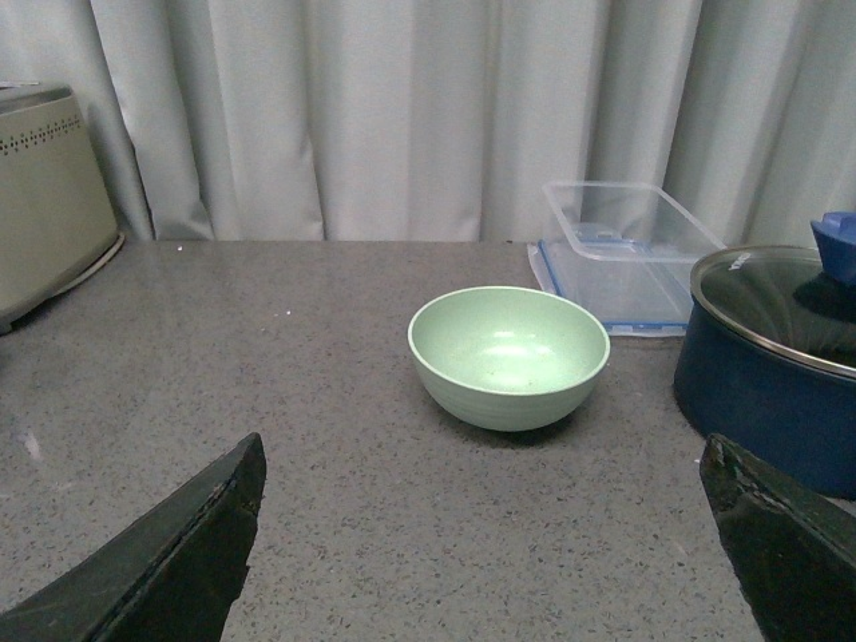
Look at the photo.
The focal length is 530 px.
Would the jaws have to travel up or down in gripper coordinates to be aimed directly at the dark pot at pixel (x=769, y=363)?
Down
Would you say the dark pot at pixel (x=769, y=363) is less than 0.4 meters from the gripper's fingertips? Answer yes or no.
Yes
